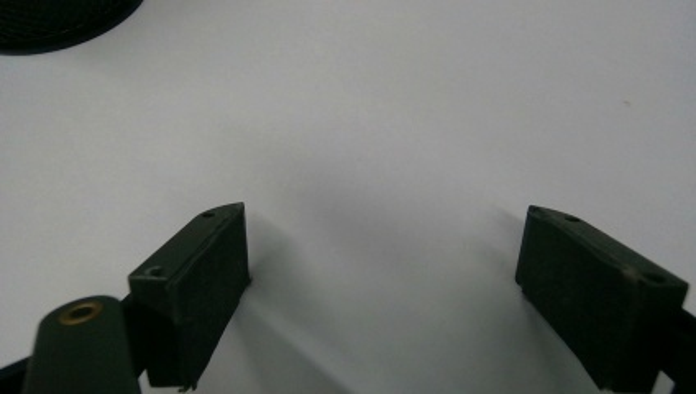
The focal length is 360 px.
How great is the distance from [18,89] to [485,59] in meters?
0.184

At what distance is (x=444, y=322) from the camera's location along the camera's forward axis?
0.098 meters

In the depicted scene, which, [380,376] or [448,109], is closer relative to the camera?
[380,376]

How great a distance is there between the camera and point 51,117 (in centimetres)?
13.1

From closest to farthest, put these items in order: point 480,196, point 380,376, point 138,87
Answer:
1. point 380,376
2. point 480,196
3. point 138,87

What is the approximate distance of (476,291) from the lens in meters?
0.102

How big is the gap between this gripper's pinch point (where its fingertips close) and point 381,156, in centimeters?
2.3

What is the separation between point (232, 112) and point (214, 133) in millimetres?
11

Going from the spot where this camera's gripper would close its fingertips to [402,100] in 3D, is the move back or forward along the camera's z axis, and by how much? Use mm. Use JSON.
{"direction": "forward", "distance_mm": 23}

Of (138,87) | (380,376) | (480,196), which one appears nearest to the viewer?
(380,376)

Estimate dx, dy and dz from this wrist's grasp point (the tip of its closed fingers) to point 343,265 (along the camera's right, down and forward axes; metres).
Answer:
(-0.010, 0.014, -0.007)

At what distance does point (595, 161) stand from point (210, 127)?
136mm

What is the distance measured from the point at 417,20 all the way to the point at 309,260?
0.385 ft

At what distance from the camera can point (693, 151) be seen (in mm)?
125

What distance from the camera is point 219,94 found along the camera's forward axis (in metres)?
0.136

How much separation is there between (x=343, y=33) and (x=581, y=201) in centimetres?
11.2

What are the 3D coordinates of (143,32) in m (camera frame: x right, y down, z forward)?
(-0.088, -0.071, 0.153)

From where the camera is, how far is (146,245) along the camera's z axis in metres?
0.108

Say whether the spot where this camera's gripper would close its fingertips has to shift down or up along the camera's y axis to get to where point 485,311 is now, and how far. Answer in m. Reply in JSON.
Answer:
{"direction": "down", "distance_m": 0.025}

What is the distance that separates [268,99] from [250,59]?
0.077ft

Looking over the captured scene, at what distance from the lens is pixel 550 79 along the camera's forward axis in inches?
5.54

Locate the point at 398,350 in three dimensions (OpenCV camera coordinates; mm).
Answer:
(13, 41, 94)

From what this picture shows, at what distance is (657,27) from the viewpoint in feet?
0.510

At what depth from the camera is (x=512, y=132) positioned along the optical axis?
12.8 cm

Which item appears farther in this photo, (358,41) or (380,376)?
(358,41)

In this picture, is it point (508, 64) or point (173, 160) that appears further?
point (508, 64)

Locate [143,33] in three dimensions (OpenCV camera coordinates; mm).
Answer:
(-88, -70, 152)
